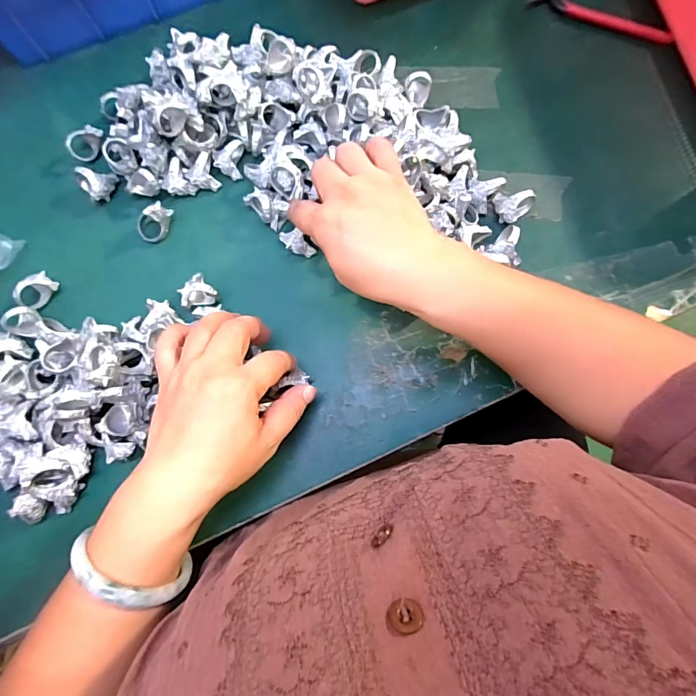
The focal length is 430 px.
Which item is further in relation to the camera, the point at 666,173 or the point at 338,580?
the point at 666,173

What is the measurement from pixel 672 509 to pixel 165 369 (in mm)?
282

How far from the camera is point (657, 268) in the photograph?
0.350 m

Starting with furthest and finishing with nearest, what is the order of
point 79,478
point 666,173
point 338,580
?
point 666,173, point 79,478, point 338,580

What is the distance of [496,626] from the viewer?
0.149 meters

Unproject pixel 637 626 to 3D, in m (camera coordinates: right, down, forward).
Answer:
(0.094, 0.091, 0.134)

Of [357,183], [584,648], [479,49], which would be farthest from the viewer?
[479,49]

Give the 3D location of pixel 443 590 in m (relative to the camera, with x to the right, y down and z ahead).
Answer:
(0.039, 0.097, 0.168)

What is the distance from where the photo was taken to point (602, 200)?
0.361 m

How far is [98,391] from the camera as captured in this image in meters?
0.309

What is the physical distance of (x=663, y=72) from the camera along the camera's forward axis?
0.383 meters

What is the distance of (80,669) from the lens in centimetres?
22.5

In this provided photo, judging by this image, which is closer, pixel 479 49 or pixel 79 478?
pixel 79 478

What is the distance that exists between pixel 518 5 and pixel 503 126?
12.8 cm

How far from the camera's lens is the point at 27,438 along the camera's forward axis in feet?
1.046

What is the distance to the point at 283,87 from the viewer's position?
0.373 metres

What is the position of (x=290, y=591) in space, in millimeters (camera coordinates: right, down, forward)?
(-24, 103, 179)

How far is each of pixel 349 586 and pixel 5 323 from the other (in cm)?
33.7

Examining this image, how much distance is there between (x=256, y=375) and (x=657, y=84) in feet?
1.426

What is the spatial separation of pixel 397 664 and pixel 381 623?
14 mm

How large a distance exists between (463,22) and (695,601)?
0.482 m

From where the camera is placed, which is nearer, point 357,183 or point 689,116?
point 357,183

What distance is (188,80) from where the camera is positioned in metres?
0.366
